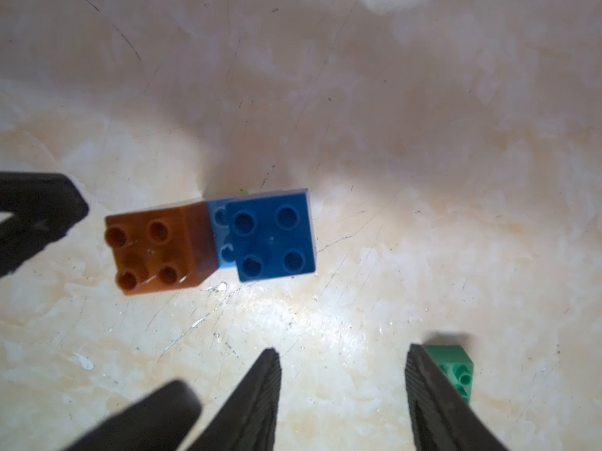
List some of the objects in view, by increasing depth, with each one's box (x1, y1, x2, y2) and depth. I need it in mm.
1. blue toy brick: [225, 189, 316, 282], 101 mm
2. orange toy brick: [105, 201, 218, 295], 103 mm
3. blue toy brick: [207, 197, 236, 269], 116 mm
4. green toy brick: [424, 345, 474, 403], 183 mm

